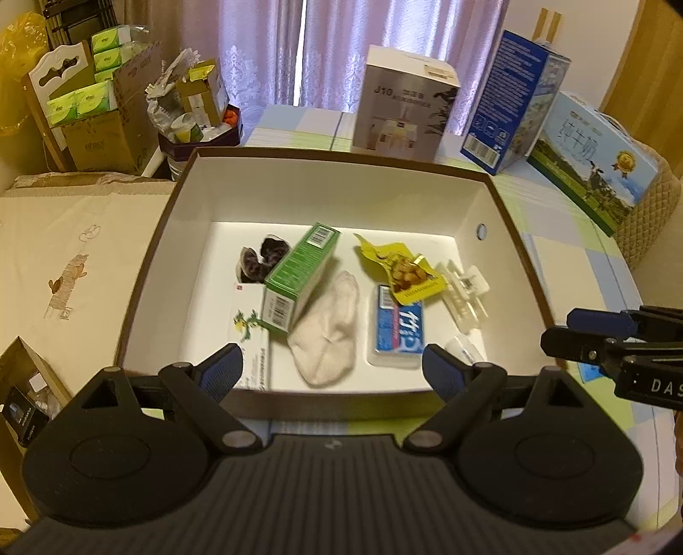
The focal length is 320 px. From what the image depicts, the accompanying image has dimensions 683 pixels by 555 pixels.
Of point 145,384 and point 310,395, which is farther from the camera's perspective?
point 310,395

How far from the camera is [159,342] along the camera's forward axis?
228 millimetres

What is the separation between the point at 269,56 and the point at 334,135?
1.014m

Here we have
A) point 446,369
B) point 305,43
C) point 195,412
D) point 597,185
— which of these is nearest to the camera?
point 195,412

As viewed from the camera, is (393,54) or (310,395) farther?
(393,54)

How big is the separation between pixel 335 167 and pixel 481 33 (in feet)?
4.142

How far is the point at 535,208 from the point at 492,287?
0.301 meters

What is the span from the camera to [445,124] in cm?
39.9

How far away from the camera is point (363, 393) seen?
0.174 metres

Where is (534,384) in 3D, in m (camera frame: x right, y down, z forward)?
(0.062, 0.035, 0.079)

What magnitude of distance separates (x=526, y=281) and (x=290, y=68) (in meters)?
1.369

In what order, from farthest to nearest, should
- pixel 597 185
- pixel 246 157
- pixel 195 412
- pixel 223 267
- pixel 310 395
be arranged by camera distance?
pixel 597 185 > pixel 223 267 > pixel 246 157 > pixel 310 395 > pixel 195 412

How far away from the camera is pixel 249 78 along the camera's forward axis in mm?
1277

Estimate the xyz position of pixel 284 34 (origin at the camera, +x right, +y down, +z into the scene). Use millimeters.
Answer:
(-209, -1014, 1081)

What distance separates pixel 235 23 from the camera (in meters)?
1.047

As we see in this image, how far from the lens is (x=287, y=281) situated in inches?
10.01

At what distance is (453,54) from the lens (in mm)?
1075

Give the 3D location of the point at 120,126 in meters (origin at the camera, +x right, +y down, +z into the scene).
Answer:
(-0.636, -0.429, 0.720)

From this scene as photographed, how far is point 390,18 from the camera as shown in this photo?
102.3cm

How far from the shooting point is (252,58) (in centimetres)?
119.7

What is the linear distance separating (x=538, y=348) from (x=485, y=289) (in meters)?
0.098

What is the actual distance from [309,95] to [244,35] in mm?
437

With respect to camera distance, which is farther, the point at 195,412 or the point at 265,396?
the point at 265,396
